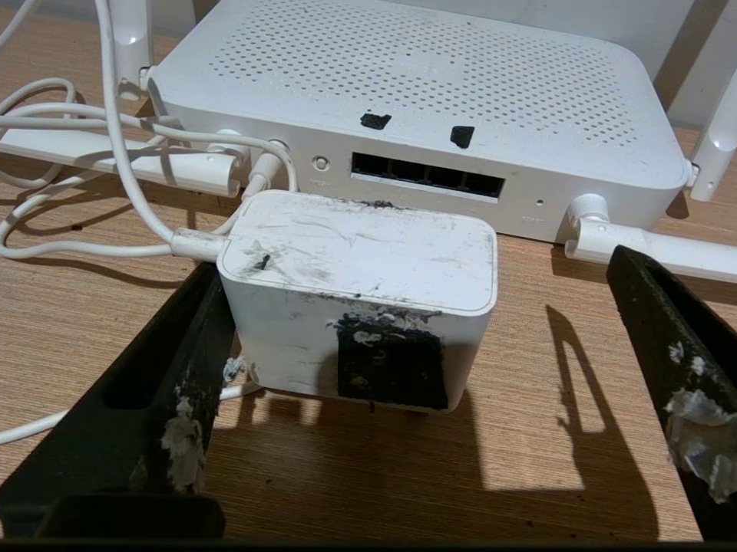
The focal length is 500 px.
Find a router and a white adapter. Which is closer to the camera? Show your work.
Router: at (436, 110), depth ≈ 18.1 cm
White adapter: at (358, 277), depth ≈ 9.2 cm
Comparison: 9.2 < 18.1
Closer to the camera: white adapter
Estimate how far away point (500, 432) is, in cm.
14.5
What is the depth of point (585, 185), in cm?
17.1
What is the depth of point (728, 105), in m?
0.180
